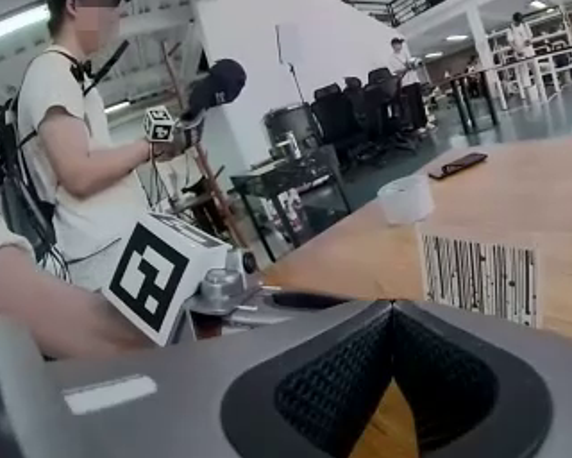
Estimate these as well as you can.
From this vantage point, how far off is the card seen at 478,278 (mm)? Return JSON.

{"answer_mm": 143}

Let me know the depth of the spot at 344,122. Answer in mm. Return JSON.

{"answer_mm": 3015}

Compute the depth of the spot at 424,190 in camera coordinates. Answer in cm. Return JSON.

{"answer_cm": 47.2}

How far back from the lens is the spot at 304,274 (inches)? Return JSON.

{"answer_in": 19.6}

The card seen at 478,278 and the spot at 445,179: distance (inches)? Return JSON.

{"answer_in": 21.2}

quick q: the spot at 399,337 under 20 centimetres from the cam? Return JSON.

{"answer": true}

